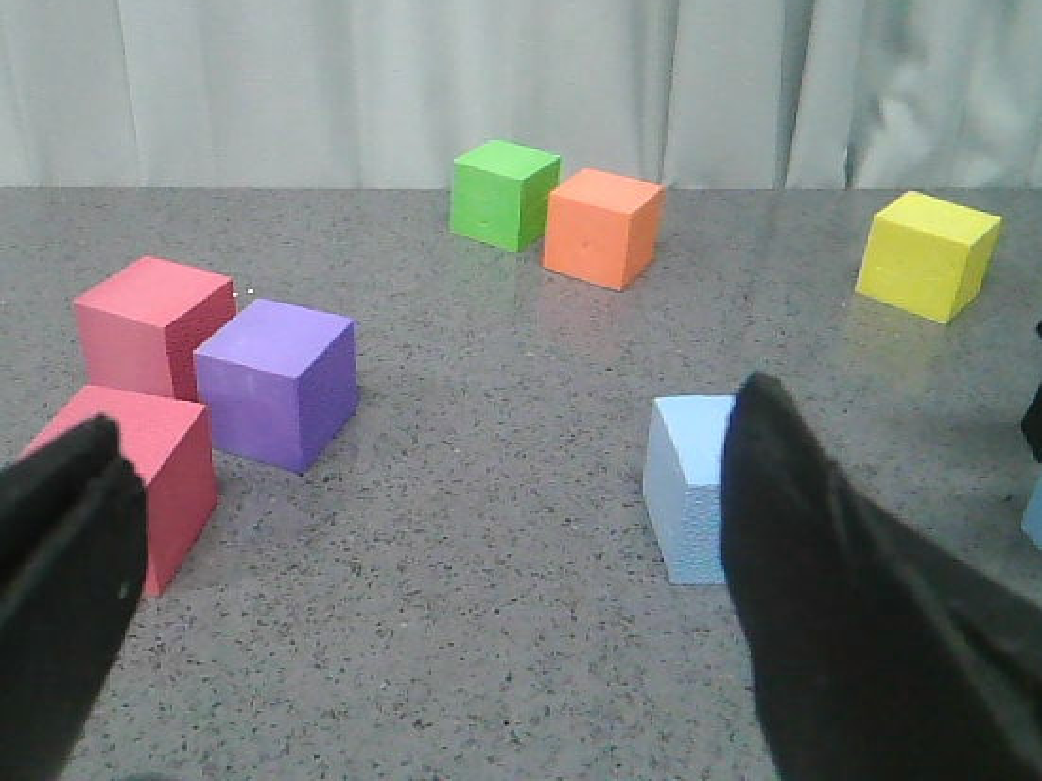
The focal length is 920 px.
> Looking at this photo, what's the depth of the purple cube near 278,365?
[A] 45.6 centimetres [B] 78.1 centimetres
[A]
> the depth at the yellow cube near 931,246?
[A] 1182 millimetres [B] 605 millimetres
[B]
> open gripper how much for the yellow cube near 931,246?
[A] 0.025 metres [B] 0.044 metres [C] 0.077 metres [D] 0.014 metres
[C]
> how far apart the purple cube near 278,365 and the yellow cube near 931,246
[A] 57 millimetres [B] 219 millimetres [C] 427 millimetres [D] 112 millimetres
[C]
